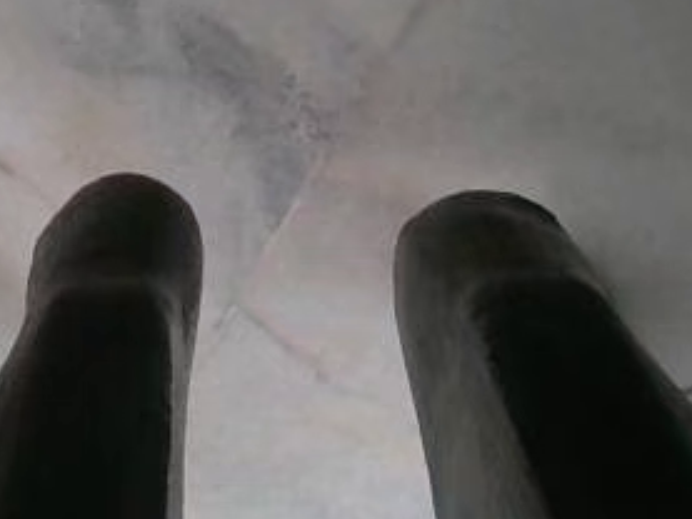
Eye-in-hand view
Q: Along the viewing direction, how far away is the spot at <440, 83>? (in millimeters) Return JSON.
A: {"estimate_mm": 646}
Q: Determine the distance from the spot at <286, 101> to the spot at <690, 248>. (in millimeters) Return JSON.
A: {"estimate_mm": 261}
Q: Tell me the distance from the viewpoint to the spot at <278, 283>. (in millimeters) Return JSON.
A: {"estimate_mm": 656}
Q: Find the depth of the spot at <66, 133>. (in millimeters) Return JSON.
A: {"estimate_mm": 662}
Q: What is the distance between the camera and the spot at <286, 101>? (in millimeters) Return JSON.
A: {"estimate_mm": 653}
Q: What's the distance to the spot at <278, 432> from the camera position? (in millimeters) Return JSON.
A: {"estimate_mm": 664}
